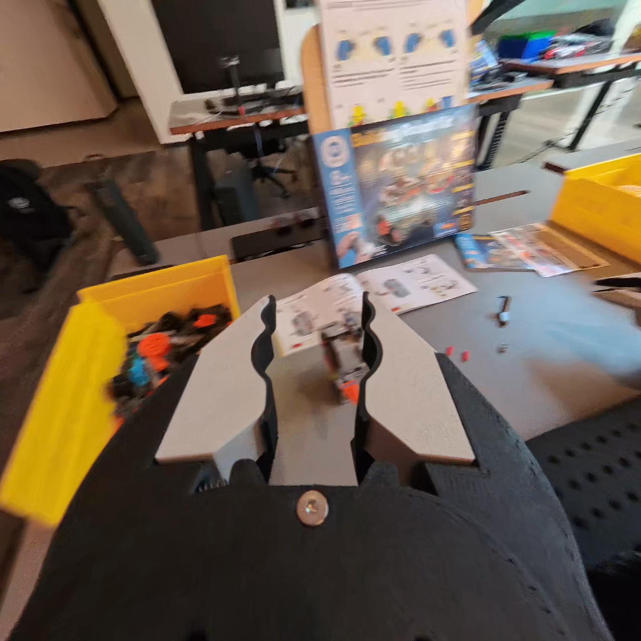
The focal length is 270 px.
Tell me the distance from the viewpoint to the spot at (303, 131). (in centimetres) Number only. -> 156.9
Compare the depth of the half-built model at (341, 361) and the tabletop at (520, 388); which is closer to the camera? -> half-built model
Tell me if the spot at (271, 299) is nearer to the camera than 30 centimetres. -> yep
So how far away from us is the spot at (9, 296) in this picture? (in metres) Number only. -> 1.728
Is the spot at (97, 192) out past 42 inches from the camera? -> nope
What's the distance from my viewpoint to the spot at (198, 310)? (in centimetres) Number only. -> 46.8
